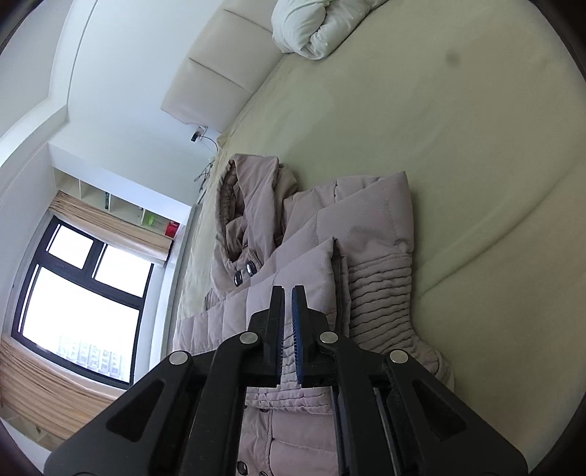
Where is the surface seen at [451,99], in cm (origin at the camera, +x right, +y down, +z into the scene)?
(18.8, -16.2, 17.6)

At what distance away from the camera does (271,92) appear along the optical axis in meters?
0.96

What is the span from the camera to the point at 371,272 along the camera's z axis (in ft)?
0.55

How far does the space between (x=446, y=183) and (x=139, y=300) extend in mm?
2716

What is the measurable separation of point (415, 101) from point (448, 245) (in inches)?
7.86

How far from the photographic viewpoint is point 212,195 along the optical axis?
103.4cm

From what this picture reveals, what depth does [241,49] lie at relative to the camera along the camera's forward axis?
108.3 centimetres

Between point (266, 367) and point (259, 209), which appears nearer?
point (266, 367)

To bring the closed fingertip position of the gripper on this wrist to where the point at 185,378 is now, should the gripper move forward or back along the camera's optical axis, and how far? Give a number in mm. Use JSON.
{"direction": "back", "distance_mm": 72}

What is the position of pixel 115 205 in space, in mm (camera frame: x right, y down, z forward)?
(-1940, -392, 2040)

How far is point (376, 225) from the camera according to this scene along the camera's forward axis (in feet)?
0.60

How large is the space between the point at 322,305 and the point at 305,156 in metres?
0.32

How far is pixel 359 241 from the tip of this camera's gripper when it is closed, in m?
0.09

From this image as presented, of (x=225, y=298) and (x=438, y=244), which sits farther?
(x=225, y=298)

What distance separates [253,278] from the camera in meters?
0.32

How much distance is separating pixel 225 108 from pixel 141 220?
5.180ft

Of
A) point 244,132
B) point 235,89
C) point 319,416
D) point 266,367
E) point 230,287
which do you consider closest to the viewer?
point 266,367

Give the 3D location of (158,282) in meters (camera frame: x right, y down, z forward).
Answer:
(-1.466, 0.484, 2.284)

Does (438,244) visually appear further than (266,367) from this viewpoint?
Yes

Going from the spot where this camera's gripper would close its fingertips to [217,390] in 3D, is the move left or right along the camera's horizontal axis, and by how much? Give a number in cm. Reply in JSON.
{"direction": "left", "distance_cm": 2.1}

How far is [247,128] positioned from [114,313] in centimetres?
226.8

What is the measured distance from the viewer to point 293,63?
89.3 centimetres

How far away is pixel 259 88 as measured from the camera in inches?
51.72

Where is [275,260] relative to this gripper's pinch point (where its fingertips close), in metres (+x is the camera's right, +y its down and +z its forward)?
(-0.015, -0.012, 0.150)

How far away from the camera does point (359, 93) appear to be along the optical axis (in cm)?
33.8

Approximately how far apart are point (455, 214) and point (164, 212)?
2.33 metres

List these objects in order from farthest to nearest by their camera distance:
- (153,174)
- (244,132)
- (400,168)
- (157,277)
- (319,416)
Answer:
(157,277)
(153,174)
(244,132)
(400,168)
(319,416)
